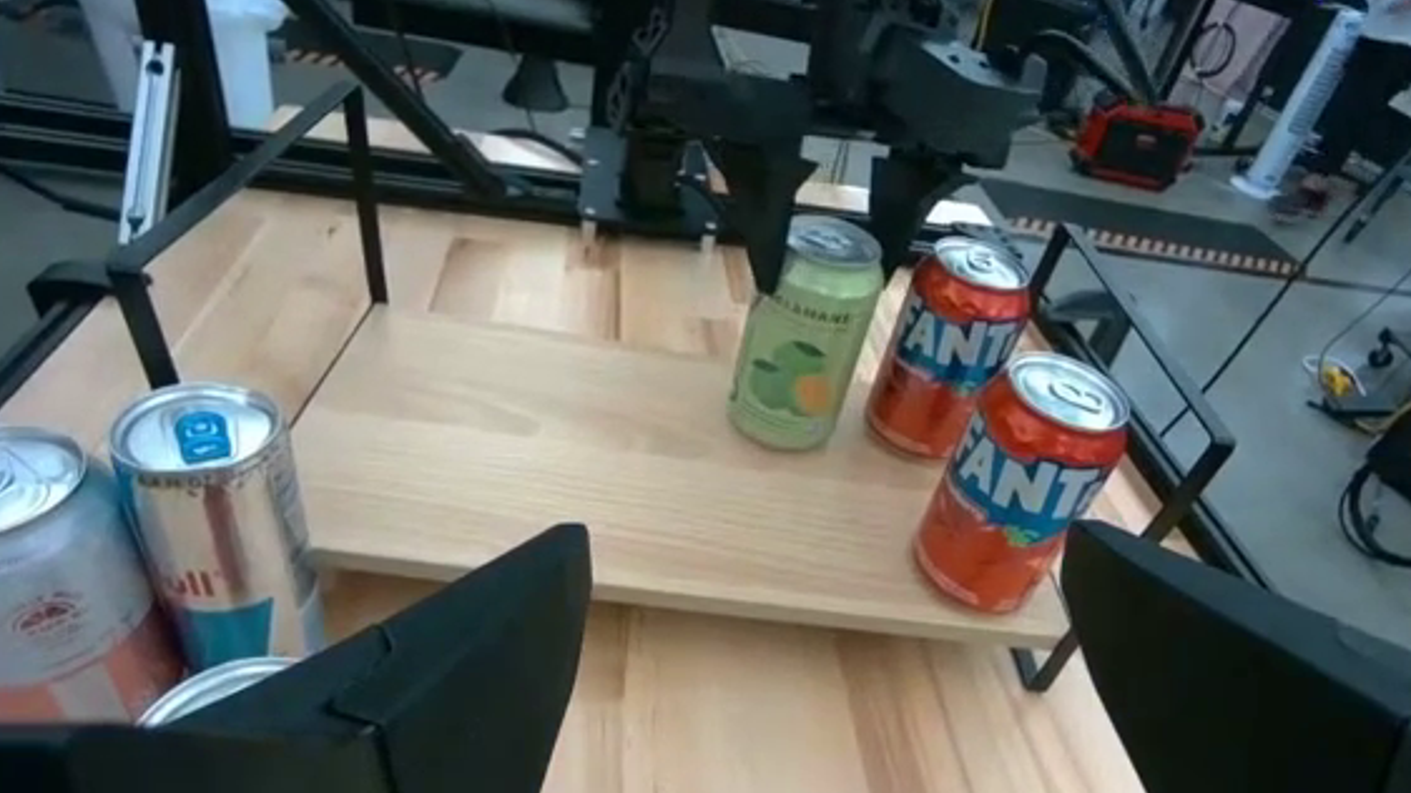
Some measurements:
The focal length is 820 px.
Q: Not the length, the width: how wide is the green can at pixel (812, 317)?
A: ~63mm
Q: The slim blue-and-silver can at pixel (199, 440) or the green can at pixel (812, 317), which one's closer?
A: the slim blue-and-silver can
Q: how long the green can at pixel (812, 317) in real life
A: ~131mm
